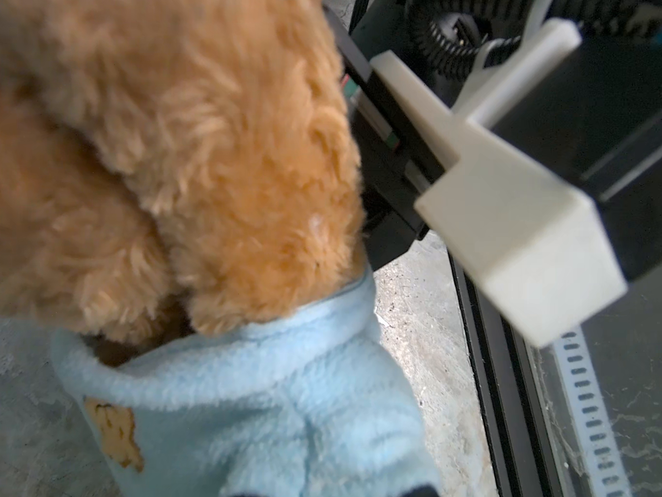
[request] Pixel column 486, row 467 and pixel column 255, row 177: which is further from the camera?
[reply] pixel column 486, row 467
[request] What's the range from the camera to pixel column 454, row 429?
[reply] ~283 mm
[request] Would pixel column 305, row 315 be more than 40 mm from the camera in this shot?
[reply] yes
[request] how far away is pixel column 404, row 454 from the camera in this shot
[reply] ~73 mm
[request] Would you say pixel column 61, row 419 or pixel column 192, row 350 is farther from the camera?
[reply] pixel column 61, row 419
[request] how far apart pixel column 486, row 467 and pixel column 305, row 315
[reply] ~294 mm
